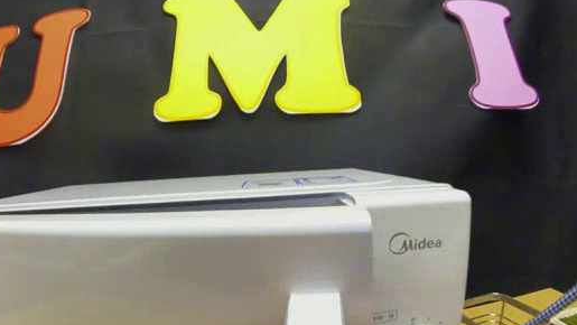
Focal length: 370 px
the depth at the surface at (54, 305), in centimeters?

14.4 cm.

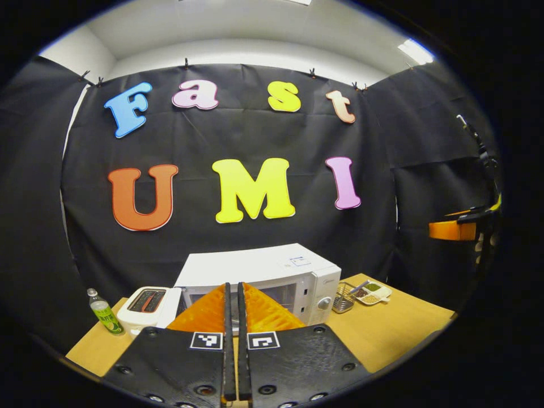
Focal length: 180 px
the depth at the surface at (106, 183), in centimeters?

48.8 cm.

